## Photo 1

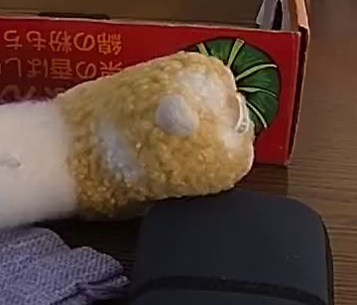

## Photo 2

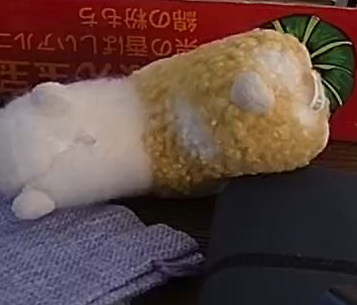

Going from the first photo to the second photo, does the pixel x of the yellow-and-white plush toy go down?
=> No
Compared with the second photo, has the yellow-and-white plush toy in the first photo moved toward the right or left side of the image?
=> Left
